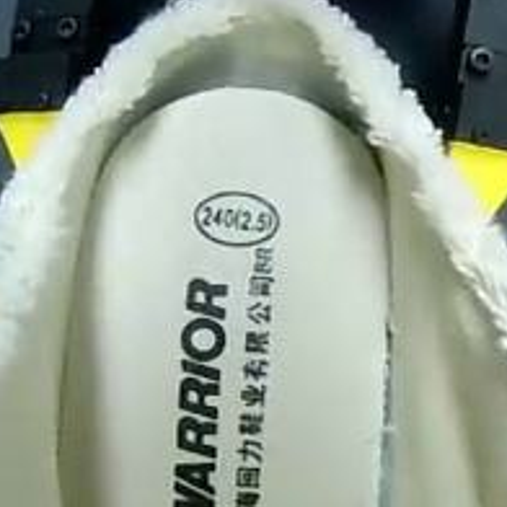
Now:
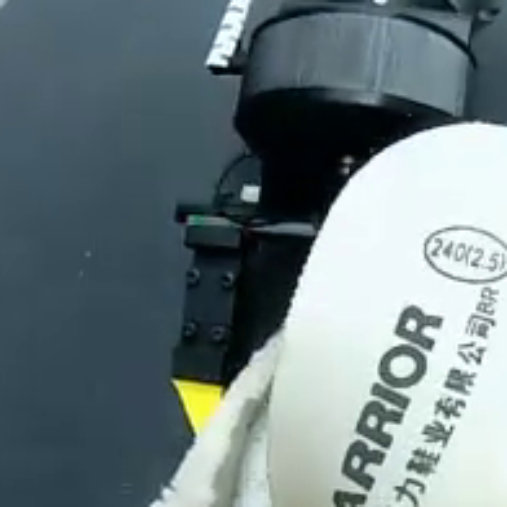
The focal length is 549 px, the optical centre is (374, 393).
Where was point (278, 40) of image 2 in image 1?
out of view
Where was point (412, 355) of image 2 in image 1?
moved
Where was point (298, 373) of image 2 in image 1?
moved
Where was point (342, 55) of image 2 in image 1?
out of view
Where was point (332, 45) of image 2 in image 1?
out of view
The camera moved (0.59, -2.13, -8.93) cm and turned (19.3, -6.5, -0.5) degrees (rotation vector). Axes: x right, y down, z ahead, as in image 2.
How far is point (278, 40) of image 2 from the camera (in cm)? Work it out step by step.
In image 1: out of view, so can't triangulate
Estimated depth ≈ 12.2 cm
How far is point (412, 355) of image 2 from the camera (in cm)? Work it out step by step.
In image 1: it moved, so can't triangulate
Estimated depth ≈ 9.7 cm
